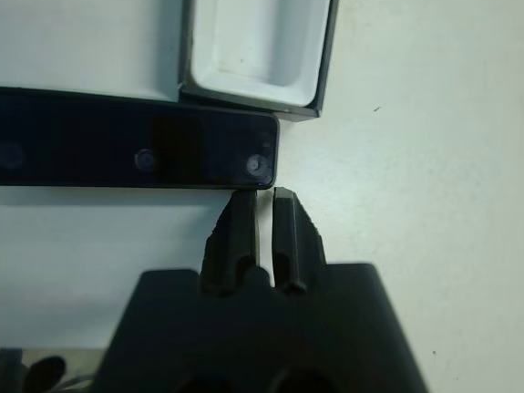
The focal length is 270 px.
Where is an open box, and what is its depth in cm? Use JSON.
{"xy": [257, 36], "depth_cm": 9.4}
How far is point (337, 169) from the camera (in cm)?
11.7
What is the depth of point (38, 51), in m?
0.08
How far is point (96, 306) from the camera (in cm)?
10.2
